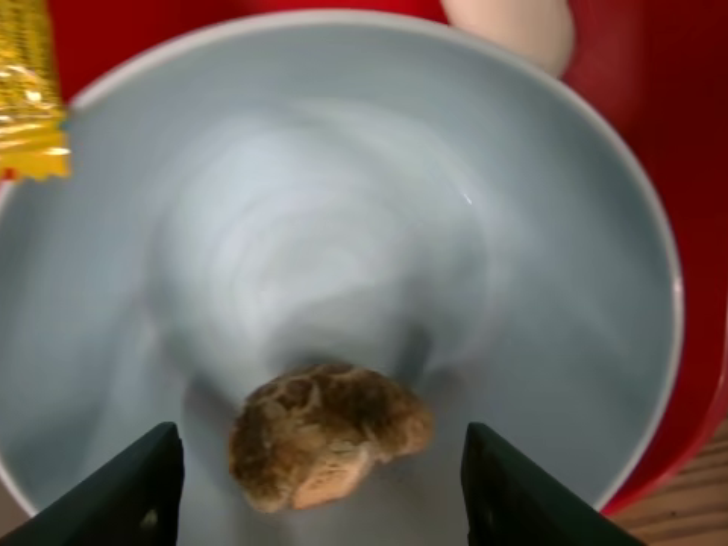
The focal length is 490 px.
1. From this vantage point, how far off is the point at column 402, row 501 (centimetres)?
Estimated at 12.6 cm.
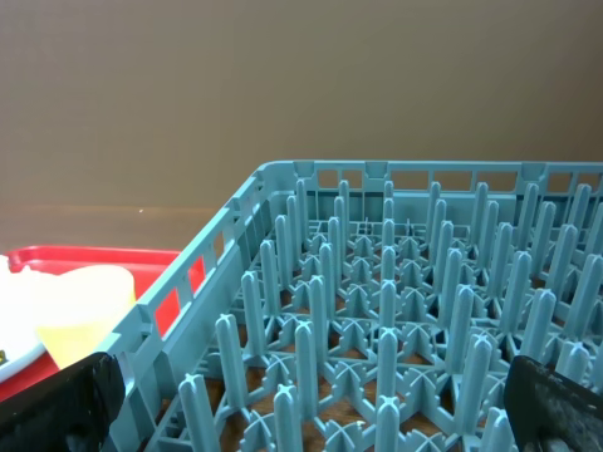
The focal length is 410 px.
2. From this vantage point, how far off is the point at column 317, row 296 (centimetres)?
Estimated at 32.1 cm.
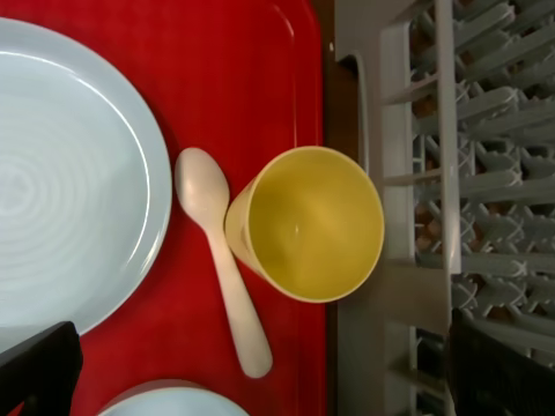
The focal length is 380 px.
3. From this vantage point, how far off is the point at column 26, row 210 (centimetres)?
Estimated at 21.1 cm.
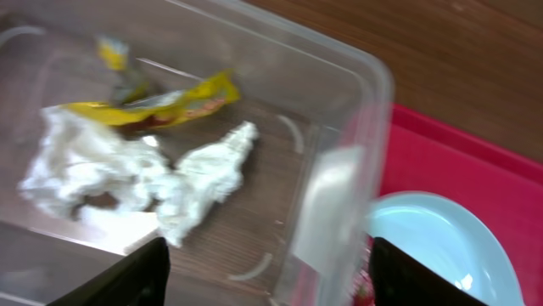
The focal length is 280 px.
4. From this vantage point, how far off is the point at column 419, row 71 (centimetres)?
Estimated at 29.1 cm.
